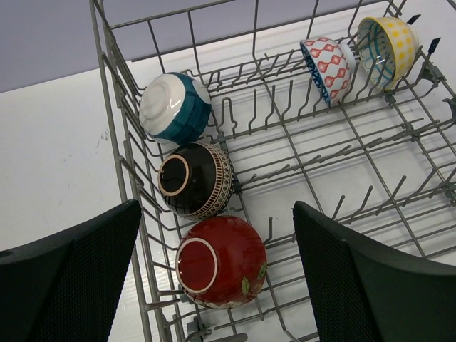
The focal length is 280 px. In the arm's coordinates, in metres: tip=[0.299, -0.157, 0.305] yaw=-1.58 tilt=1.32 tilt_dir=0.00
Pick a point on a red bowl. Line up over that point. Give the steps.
Red bowl: pixel (221, 260)
Where the gripper would land: (226, 255)
Offset right in the picture ~ -0.005 m
Offset up in the picture ~ -0.005 m
Picture right, in the arm's axes = (cos(yaw), sin(yaw)) = (cos(-1.58), sin(-1.58)) = (-0.009, -1.000)
Picture up, in the arm's axes = (-sin(yaw), cos(yaw)) = (1.000, -0.009)
Move = offset right * picture right + offset up * picture up = -0.005 * (-0.009, -1.000) + (-0.005) * (1.000, -0.009) = (-0.005, 0.005) m
New position = tip + move = (0.299, -0.157) + (-0.005, 0.005) = (0.294, -0.152) m
Length of the move = sqrt((-0.005)**2 + 0.005**2) = 0.007 m
Already lined up (within 0.02 m)? 0.007 < 0.02, so yes
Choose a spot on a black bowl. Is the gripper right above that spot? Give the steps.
Black bowl: pixel (196, 178)
Where the gripper would land: (226, 255)
Offset right in the picture ~ -0.039 m
Offset up in the picture ~ 0.095 m
Picture right, in the arm's axes = (cos(yaw), sin(yaw)) = (cos(-1.58), sin(-1.58)) = (-0.009, -1.000)
Picture up, in the arm's axes = (-sin(yaw), cos(yaw)) = (1.000, -0.009)
Move = offset right * picture right + offset up * picture up = -0.039 * (-0.009, -1.000) + 0.095 * (1.000, -0.009) = (0.095, 0.038) m
New position = tip + move = (0.299, -0.157) + (0.095, 0.038) = (0.394, -0.119) m
Length of the move = sqrt(0.095**2 + 0.038**2) = 0.102 m
Lined up (within 0.02 m)? 0.102 >= 0.02, so no
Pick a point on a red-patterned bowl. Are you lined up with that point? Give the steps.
Red-patterned bowl: pixel (326, 65)
Where the gripper would land: (226, 255)
Offset right in the picture ~ 0.143 m
Offset up in the picture ~ 0.265 m
Picture right, in the arm's axes = (cos(yaw), sin(yaw)) = (cos(-1.58), sin(-1.58)) = (-0.009, -1.000)
Picture up, in the arm's axes = (-sin(yaw), cos(yaw)) = (1.000, -0.009)
Move = offset right * picture right + offset up * picture up = 0.143 * (-0.009, -1.000) + 0.265 * (1.000, -0.009) = (0.264, -0.145) m
New position = tip + move = (0.299, -0.157) + (0.264, -0.145) = (0.563, -0.302) m
Length of the move = sqrt(0.264**2 + (-0.145)**2) = 0.301 m
Lined up (within 0.02 m)? 0.301 >= 0.02, so no
